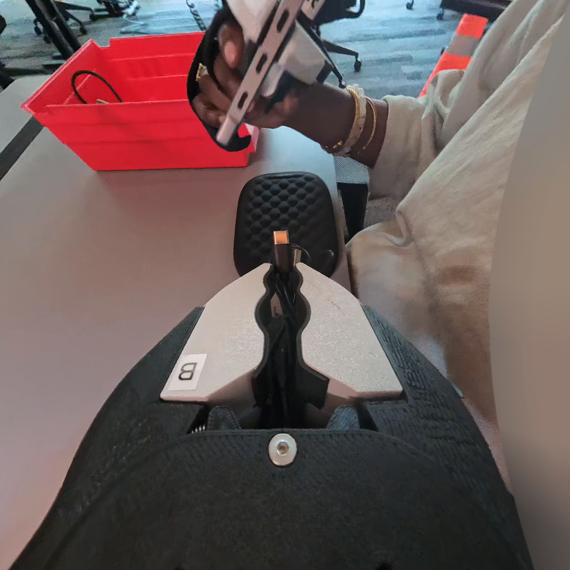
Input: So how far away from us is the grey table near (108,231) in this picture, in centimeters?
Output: Roughly 33.7cm
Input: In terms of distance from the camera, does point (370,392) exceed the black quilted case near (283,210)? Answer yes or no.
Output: No
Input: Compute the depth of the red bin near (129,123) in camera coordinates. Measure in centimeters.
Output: Roughly 32.0cm
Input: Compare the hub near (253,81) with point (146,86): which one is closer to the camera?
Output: The hub near (253,81)
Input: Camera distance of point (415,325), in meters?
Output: Roughly 0.228m
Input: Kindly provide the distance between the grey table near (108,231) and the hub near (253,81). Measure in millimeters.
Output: Roughly 317mm
